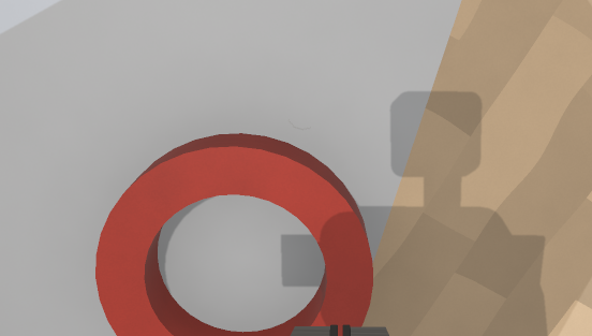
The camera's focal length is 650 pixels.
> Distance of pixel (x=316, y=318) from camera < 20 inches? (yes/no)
Yes
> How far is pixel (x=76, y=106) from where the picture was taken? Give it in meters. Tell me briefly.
Seen from the camera, pixel (x=76, y=106) lies at a depth of 0.279 meters.
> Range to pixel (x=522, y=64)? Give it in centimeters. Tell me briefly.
The range from the camera to pixel (x=522, y=64) is 27.0 centimeters.
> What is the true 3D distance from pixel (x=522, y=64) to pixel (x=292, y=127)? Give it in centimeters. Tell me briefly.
Pixel (x=292, y=127) lies at a distance from pixel (x=522, y=64) of about 10.1 centimeters.
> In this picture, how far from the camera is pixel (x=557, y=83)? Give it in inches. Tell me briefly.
Pixel (x=557, y=83) appears at a camera distance of 10.7 inches.
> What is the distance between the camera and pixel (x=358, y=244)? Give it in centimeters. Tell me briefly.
The distance from the camera to pixel (x=358, y=244) is 26.7 centimeters.
